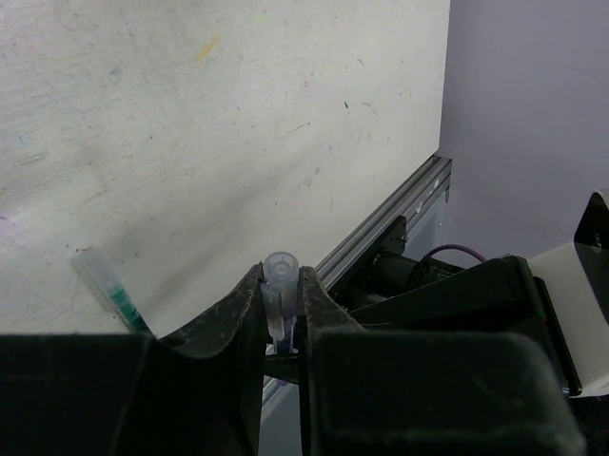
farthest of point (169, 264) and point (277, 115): Point (277, 115).
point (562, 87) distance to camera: 51.0 cm.
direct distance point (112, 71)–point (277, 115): 13.3 cm.
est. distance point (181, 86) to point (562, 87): 53.3 cm.
